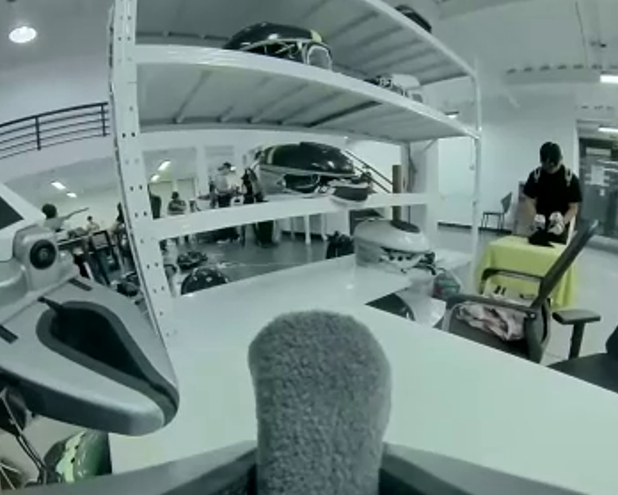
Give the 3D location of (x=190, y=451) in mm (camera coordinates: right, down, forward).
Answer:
(-156, 252, 262)

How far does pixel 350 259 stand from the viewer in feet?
5.57

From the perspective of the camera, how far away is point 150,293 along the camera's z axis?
1.936 feet

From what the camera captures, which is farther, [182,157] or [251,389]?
[182,157]

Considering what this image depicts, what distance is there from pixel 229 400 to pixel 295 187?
86.6 centimetres

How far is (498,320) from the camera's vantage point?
0.97 meters

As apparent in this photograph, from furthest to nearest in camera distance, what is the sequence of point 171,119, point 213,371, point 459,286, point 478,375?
point 459,286 > point 171,119 > point 213,371 > point 478,375

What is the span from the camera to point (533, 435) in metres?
0.22

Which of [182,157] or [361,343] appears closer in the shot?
[361,343]

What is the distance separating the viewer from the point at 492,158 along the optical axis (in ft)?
15.18

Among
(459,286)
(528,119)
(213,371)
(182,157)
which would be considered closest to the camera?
(213,371)

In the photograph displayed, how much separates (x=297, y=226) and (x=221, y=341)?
4605 millimetres

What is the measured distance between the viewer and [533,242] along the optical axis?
1.93m

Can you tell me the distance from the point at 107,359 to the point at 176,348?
1.581ft

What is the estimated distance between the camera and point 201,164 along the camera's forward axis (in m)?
6.61

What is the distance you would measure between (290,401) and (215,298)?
1.12 m

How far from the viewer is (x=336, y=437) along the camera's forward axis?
0.06 metres

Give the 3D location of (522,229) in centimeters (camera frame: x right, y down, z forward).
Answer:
(401.0, -51.2, 434.4)

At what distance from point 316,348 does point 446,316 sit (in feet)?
3.80

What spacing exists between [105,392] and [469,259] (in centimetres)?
206.6

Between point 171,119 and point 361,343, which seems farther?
point 171,119

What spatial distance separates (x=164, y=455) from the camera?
0.26 metres

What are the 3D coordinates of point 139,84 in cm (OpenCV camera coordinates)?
(-49.5, -50.8, 70.2)
